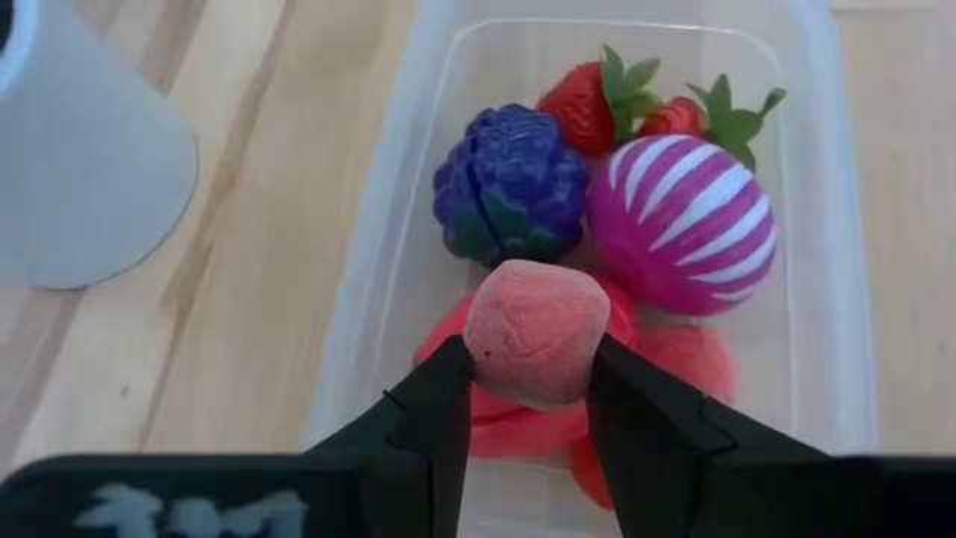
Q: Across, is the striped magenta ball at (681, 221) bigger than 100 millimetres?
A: nope
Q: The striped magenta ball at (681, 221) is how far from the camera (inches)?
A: 4.7 inches
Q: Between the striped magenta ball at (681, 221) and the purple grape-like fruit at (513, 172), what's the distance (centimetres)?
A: 4.6 centimetres
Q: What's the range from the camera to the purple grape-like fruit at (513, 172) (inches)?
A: 5.3 inches
